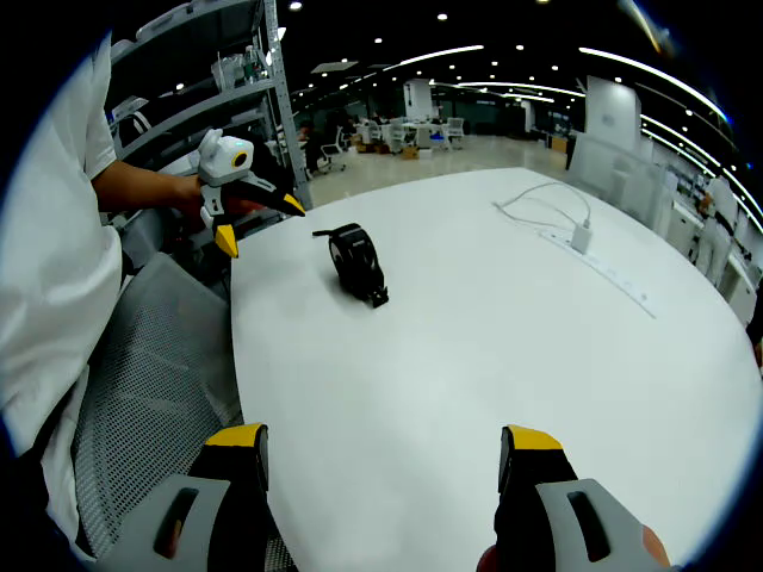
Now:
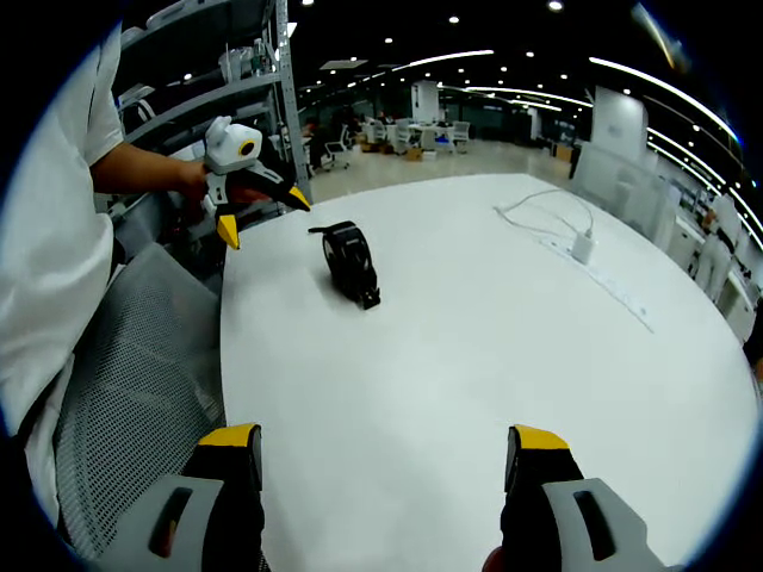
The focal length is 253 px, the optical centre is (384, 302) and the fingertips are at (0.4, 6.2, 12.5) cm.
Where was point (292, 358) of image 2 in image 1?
[303, 358]
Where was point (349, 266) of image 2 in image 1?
[356, 267]
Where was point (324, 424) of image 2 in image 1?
[333, 421]
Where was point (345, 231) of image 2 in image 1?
[351, 233]
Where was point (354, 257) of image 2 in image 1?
[362, 259]
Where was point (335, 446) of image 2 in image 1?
[343, 442]
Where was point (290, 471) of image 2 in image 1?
[297, 470]
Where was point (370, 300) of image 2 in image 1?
[378, 299]
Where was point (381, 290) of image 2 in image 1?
[388, 289]
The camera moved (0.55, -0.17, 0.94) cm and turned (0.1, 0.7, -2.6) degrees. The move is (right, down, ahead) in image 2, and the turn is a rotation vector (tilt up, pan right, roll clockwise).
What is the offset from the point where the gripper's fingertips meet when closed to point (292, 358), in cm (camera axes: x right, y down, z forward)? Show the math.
In image 1: (303, 358)
Lens distortion: small
Corrected for the turn = (303, 358) rotated by (-0.1, -0.7, 2.6) degrees = (297, 355)
Parallax in x = 297 - 292 = 5 px, too small to triangulate
Depth by eye ≈ 25.9 cm
Right of the camera ≈ -10.0 cm
Down from the camera ≈ 6.1 cm
From the fingertips = (right, down, depth) - fingertips = (-10.0, 6.1, 25.9) - (0.4, 6.2, 12.5) = (-10.4, -0.1, 13.4) cm
Is that point where the fingertips would close? no
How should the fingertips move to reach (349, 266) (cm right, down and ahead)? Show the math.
In image 1: (356, 267)
Lens distortion: small
Corrected for the turn = (356, 267) rotated by (-0.1, -0.7, 2.6) degrees = (354, 266)
Parallax in x = 354 - 349 = 5 px, too small to triangulate
Depth by eye ≈ 29.4 cm
Right of the camera = (x - centre x) · depth / focal length = (349 - 384) · 29.4 / 253 = -4.1 cm
Down from the camera = (y - centre y) · depth / focal length = (266 - 302) · 29.4 / 253 = -4.2 cm
From the fingertips = (right, down, depth) - fingertips = (-4.1, -4.2, 29.4) - (0.4, 6.2, 12.5) = (-4.5, -10.4, 16.9) cm
Is that point where the fingertips would close? no
